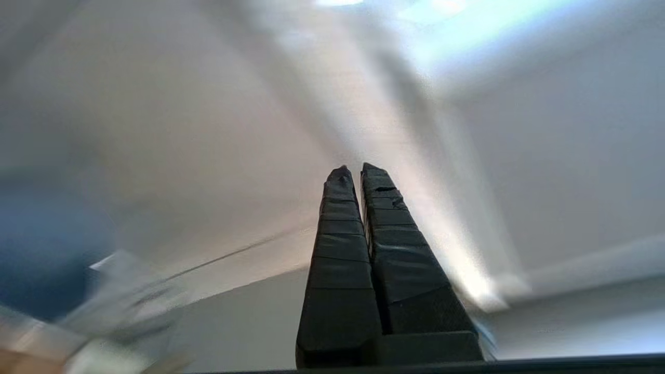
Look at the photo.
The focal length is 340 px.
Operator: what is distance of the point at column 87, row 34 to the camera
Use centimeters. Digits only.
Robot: 26.7
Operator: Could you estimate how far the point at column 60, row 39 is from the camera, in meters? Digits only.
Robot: 0.268
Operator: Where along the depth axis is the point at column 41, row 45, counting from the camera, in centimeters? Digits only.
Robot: 27.1
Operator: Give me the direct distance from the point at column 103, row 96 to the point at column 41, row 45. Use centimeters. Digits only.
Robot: 5.3
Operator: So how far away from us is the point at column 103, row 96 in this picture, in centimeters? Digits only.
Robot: 30.5
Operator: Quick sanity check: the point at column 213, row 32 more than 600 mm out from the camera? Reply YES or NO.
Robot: NO
